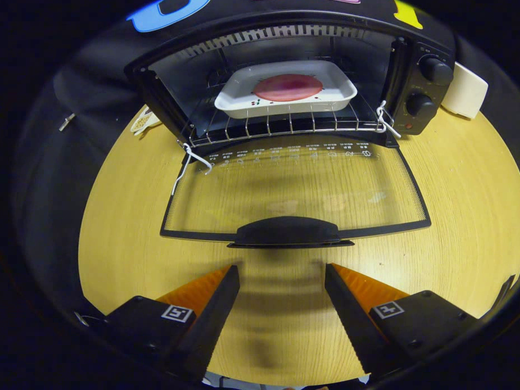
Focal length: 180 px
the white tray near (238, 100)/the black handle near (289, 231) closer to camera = black handle
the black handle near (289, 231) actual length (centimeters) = 9.3
